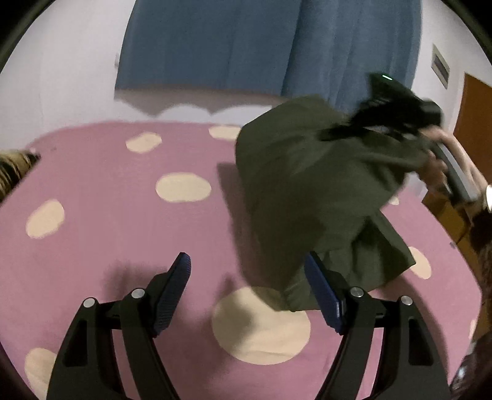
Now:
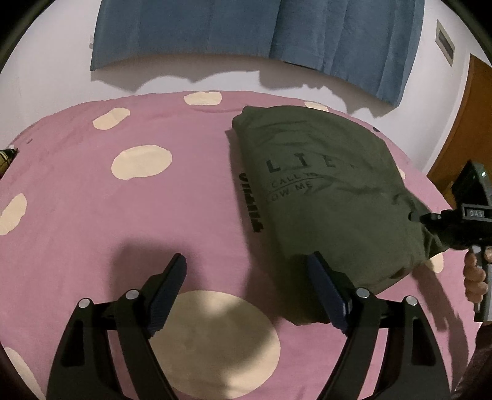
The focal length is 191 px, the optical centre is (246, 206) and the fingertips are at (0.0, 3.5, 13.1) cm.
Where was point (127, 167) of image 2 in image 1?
[171, 191]
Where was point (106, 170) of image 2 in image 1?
[150, 191]
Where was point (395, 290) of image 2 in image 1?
[385, 291]
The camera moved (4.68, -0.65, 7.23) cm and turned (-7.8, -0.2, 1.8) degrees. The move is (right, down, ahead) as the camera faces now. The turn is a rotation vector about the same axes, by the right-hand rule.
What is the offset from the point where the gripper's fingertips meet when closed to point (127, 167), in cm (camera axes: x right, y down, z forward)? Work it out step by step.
Same point in image 1: (171, 191)
Lens distortion: too large to triangulate
Depth ~ 24.1 cm
Right of the camera ~ -17.9 cm
Down from the camera ~ -5.8 cm
From the fingertips = (right, down, depth) - fingertips = (-17.9, -5.8, 24.1) - (0.0, 3.5, 13.1) = (-17.9, -9.3, 11.0) cm
Between the fingers? no
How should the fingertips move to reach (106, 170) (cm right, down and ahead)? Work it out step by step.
Same point in image 1: (150, 191)
Lens distortion: too large to triangulate
Depth ~ 23.1 cm
Right of the camera ~ -21.6 cm
Down from the camera ~ -5.6 cm
From the fingertips = (right, down, depth) - fingertips = (-21.6, -5.6, 23.1) - (0.0, 3.5, 13.1) = (-21.6, -9.1, 10.0) cm
Between the fingers? no
